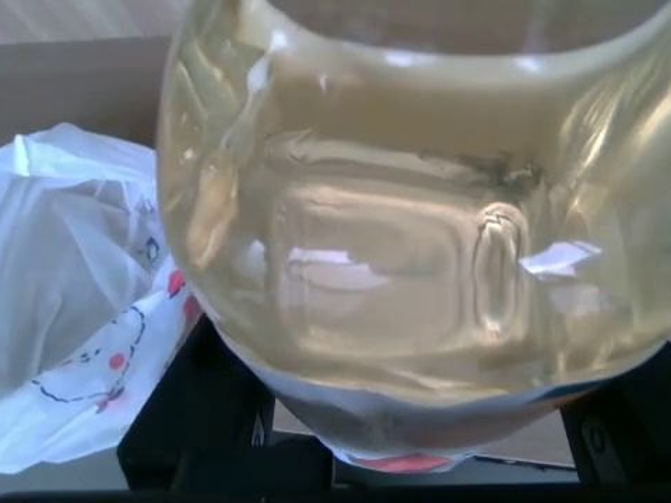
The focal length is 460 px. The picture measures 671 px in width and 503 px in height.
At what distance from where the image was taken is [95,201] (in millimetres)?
531

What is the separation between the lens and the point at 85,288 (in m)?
0.495

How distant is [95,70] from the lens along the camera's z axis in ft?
2.085

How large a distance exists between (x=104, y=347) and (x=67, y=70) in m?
0.445

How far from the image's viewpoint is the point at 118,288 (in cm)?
48.7

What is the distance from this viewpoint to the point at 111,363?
39.8cm

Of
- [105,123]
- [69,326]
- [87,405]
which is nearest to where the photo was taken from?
[87,405]

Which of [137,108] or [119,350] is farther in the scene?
[137,108]

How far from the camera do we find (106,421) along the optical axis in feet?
1.321

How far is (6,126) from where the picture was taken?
0.628 meters

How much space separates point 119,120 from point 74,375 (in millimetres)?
340

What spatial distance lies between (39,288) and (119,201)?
0.398 feet

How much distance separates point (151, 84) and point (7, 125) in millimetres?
203

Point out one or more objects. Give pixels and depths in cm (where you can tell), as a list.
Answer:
- bottle (463, 225)
- white shopping bag (42, 292): 50.1 cm

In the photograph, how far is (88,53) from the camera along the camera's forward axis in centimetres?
65.0

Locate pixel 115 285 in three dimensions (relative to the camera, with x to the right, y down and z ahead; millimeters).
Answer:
(-227, 35, 489)

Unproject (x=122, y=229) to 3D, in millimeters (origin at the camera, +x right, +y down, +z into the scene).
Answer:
(-231, -24, 512)

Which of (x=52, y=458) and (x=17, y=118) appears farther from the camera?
(x=17, y=118)
